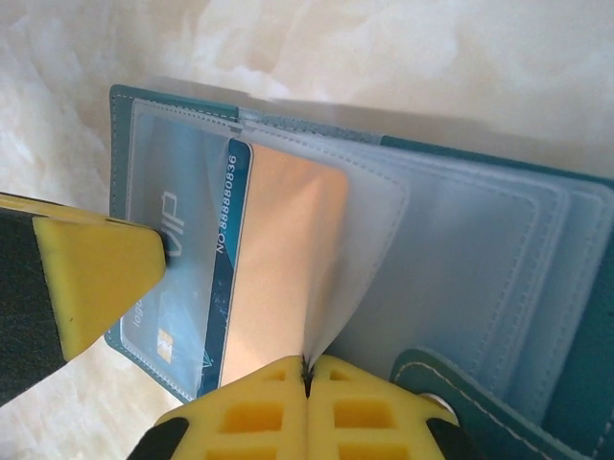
What depth would a depth sensor at the camera report for the sleeve leaf at (374,249)? Report lengths in centimetres.
8.5
What depth would a depth sensor at the camera report for the point at (139,91)? Report lengths in centimetres.
12.9
What depth would a depth sensor at the camera report for the point at (100,172)? Report lengths in centimetres.
15.5
